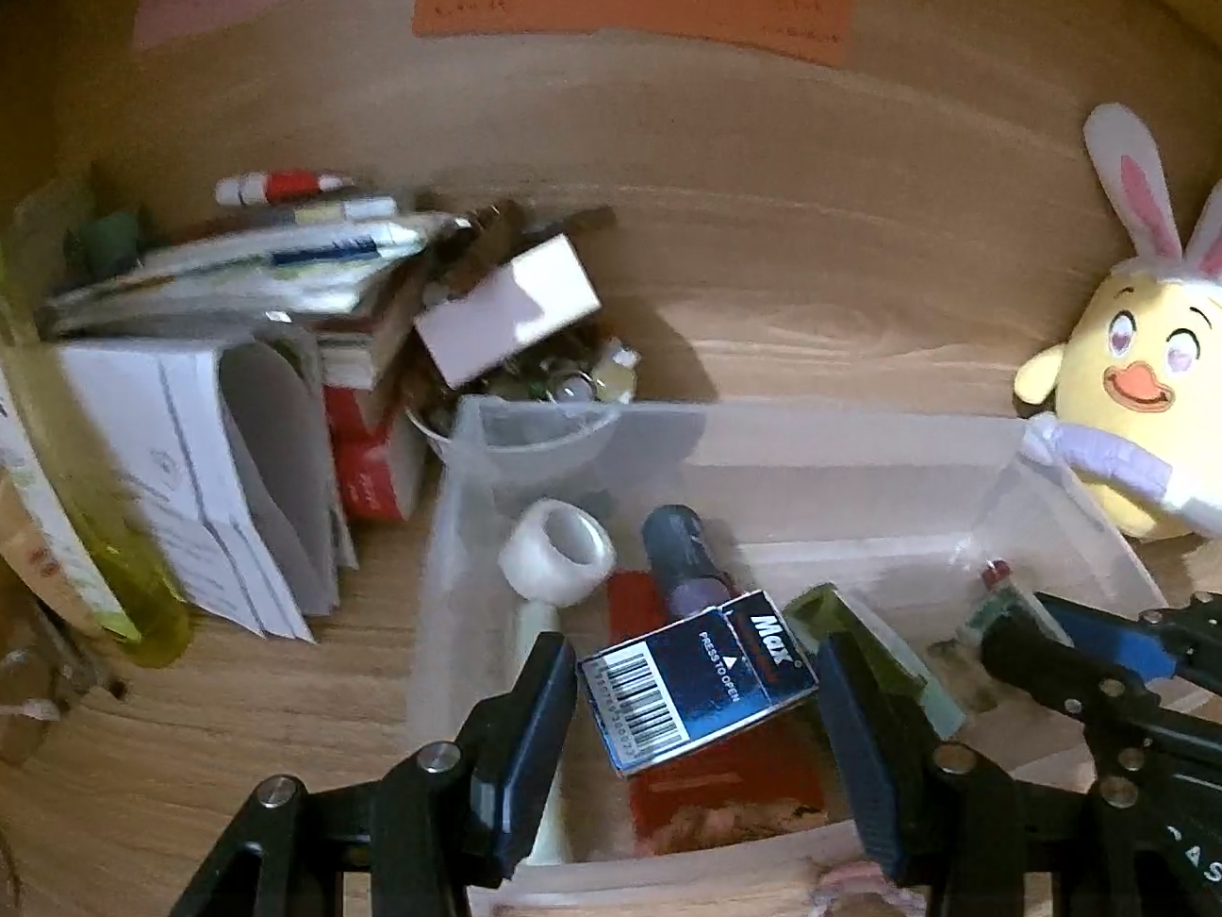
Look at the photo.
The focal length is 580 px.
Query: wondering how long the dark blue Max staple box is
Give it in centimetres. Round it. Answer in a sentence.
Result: Measured along its longest side, the dark blue Max staple box is about 5 cm.
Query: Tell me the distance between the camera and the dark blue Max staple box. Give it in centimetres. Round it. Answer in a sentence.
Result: The camera sees the dark blue Max staple box at a depth of 12 cm.
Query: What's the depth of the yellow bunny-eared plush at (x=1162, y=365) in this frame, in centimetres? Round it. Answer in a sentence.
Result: Looking through the camera, the yellow bunny-eared plush at (x=1162, y=365) is about 25 cm away.
